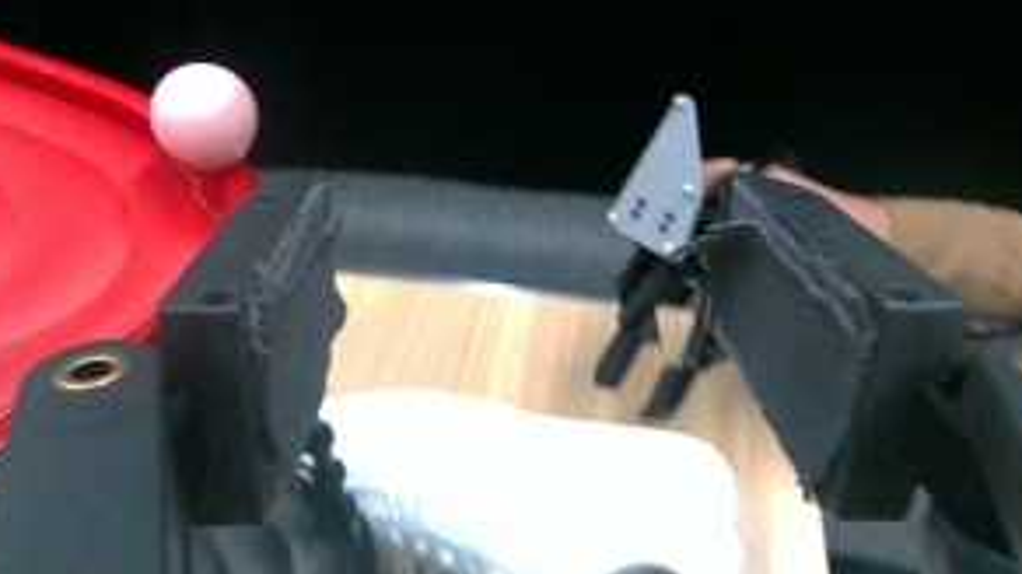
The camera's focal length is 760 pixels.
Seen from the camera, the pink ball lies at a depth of 22.0 cm.
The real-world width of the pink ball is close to 3.0 cm.
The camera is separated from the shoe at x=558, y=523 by 38.3 cm.
